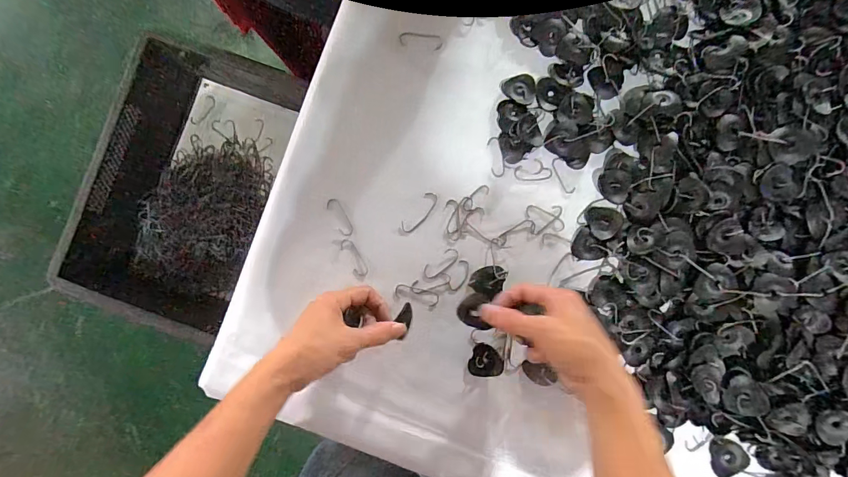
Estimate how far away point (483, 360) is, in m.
0.430
